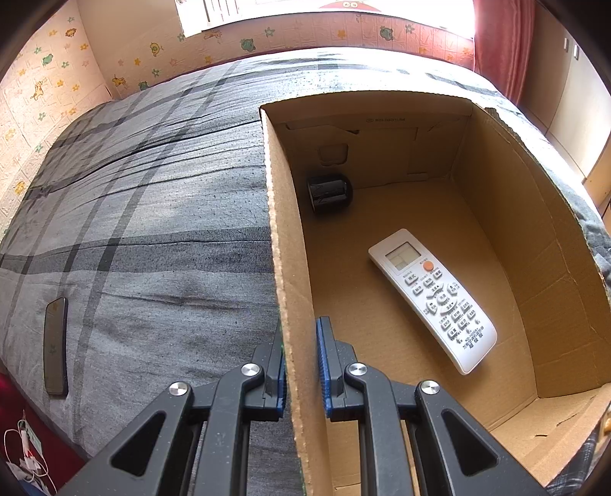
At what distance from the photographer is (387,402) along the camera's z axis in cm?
5.9

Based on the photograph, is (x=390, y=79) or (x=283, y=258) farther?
(x=390, y=79)

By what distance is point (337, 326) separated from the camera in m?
0.179

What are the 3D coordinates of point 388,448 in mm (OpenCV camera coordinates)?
(22, 51, 41)

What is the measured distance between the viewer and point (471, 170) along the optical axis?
20.7cm

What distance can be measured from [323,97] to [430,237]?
0.164 m

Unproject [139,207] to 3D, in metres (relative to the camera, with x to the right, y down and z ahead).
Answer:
(-0.247, -0.066, 0.286)

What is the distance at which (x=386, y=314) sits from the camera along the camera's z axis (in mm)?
179

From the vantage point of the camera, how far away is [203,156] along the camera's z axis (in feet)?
1.096

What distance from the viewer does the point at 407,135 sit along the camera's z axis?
202 millimetres

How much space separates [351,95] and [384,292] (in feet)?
0.555

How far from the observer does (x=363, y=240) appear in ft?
0.716

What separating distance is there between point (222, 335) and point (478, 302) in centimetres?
23.3

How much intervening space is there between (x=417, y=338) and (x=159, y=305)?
0.238 metres

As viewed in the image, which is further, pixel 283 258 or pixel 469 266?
pixel 469 266

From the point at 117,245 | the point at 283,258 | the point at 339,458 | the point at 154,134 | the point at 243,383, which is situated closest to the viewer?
the point at 243,383

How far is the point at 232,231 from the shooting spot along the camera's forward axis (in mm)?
239

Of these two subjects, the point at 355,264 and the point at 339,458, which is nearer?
the point at 339,458

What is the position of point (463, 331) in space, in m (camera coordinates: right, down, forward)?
(0.119, 0.060, 0.140)

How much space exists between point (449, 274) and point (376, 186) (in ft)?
0.426

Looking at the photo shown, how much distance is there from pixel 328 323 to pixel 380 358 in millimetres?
85

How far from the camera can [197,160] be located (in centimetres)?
32.9

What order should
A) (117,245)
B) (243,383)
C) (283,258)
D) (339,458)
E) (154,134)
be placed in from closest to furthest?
1. (243,383)
2. (283,258)
3. (339,458)
4. (117,245)
5. (154,134)
